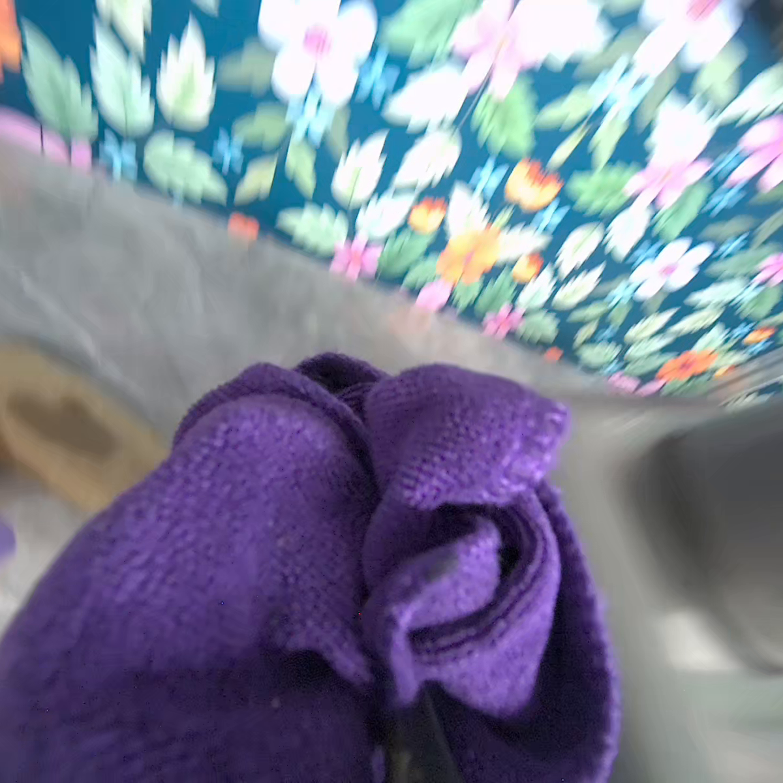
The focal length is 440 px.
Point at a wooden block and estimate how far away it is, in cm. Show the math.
Location: (52, 425)
Endpoints: (23, 469), (80, 376)
Size in the image = sqrt((80 - 23)**2 + (469 - 376)**2) = 109 px
Real size ~ 6.7 cm
Distance = focal length * real size / size in the image = 440 * 6.7 / 109 = 27.0 cm
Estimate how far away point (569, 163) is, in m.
0.44
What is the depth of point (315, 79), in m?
0.37
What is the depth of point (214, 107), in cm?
38.2
